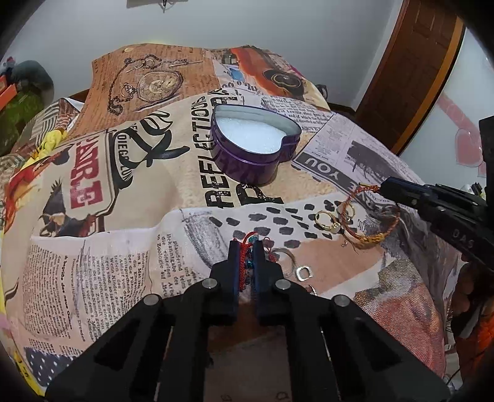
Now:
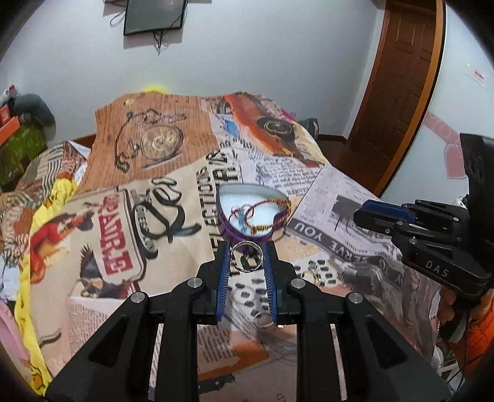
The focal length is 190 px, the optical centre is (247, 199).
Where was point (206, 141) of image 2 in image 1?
[207, 83]
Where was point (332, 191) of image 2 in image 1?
[346, 136]
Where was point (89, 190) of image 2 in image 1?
[78, 135]
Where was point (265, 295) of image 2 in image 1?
[268, 236]
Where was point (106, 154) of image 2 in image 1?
[99, 100]
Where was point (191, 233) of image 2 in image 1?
[176, 156]
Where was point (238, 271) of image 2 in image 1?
[232, 202]
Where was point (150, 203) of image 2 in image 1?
[135, 131]
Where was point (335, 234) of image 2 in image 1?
[354, 176]
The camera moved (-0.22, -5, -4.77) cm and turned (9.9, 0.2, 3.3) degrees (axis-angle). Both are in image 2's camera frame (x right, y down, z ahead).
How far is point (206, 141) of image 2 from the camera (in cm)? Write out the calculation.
Match in image 1: (207, 83)
Lens distortion: too large to triangulate
Estimated depth ≈ 48.4 cm
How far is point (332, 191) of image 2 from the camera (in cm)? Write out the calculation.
Match in image 1: (346, 136)
Lens distortion: too large to triangulate
Estimated depth ≈ 33.3 cm
